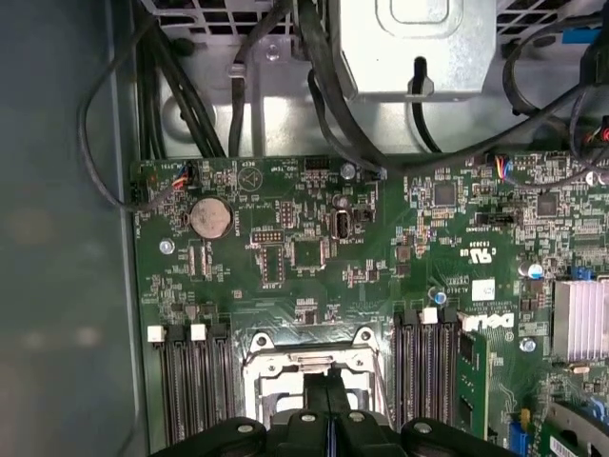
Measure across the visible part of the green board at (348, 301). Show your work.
Actual span ≈ 22.5 cm
Edges: (139, 304), (551, 299)
Span in pixels = √((551 - 139)² + (304 - 299)²) = 412 px
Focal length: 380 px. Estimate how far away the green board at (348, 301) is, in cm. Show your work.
Depth = focal length · actual span / span in pixels = 380 · 22.5 / 412 = 20.8 cm
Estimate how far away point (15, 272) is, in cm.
10.7
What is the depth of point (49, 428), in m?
0.122
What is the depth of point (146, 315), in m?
0.196
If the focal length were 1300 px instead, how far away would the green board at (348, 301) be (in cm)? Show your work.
Depth = focal length · actual span / span in pixels = 1300 · 22.5 / 412 = 71.0 cm
